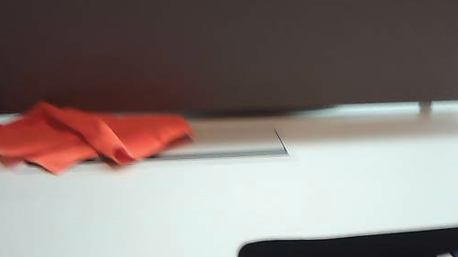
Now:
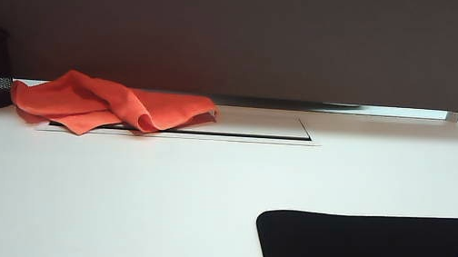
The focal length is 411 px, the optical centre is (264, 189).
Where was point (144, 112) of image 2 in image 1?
[118, 143]
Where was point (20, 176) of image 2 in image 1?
[2, 230]
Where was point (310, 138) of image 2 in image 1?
[286, 150]
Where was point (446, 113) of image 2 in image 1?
[418, 104]
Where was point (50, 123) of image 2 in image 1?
[27, 163]
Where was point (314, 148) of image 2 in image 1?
[291, 160]
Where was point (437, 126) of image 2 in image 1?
[413, 121]
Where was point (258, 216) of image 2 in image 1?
[239, 251]
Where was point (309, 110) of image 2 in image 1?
[283, 117]
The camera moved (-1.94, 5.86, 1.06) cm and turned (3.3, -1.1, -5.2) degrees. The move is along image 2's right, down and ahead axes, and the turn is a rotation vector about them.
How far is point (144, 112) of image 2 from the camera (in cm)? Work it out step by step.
Match in image 1: (118, 143)
Lens distortion: small
Without the rotation = (118, 143) rotated by (-3.3, 1.1, 5.2) degrees = (131, 155)
Parallax in y = 155 - 112 = 43 px
Pixels from centre = 155 - 189 = -34 px
Depth = (focal length * move down - pixels from centre * move ahead) / parallax = (411 * 5.86 - (-34) * 1.06) / 43 = (2408.46 - (-36.04)) / 43 = 2444.5 / 43 = 56.8 cm
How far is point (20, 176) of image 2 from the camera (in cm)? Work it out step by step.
Match in image 1: (2, 230)
Lens distortion: small
Without the rotation = (2, 230) rotated by (-3.3, 1.1, 5.2) degrees = (8, 230)
Parallax in y = 230 - 176 = 54 px
Pixels from centre = 230 - 189 = 41 px
Depth = (focal length * move down - pixels from centre * move ahead) / parallax = (411 * 5.86 - 41 * 1.06) / 54 = (2408.46 - 43.46) / 54 = 2365 / 54 = 43.8 cm
